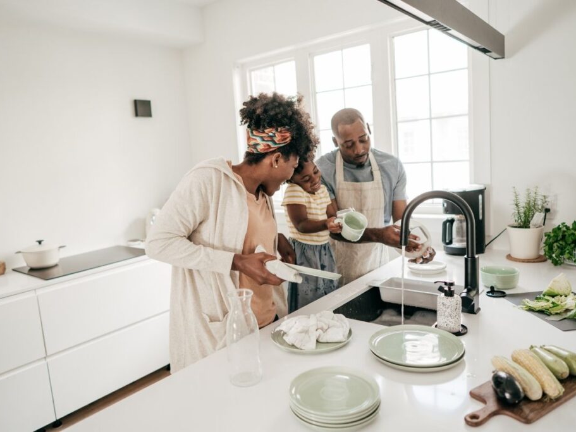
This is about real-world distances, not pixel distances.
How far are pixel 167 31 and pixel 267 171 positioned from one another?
249 centimetres

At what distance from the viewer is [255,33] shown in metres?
3.45

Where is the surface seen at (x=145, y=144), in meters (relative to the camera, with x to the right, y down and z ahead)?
(-1.22, -0.61, 3.73)

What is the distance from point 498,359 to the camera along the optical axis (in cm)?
102

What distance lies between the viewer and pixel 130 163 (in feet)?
11.9

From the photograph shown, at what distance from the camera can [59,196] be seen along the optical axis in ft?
10.3

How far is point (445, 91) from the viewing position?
2.74m

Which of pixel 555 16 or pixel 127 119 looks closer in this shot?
pixel 555 16

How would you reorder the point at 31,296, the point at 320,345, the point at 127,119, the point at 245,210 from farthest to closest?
the point at 127,119
the point at 31,296
the point at 245,210
the point at 320,345

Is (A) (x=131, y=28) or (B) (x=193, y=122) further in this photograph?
(B) (x=193, y=122)

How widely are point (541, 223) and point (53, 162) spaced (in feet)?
10.2

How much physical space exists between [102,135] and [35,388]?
1867mm

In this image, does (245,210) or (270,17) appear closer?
(245,210)

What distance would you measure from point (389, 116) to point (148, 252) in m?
2.01

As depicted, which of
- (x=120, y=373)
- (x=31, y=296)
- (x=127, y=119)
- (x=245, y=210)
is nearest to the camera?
(x=245, y=210)

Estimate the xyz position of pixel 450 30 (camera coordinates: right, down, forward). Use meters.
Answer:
(0.58, -0.67, 1.60)

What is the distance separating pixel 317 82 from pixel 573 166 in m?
1.80

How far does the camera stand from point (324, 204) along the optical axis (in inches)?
82.2

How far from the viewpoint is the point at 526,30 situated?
2281 millimetres

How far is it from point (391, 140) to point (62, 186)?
2.36 metres

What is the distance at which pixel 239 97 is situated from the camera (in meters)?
3.78

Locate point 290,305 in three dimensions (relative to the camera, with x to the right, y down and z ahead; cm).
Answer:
(1, 42, 207)

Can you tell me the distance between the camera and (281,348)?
4.19ft
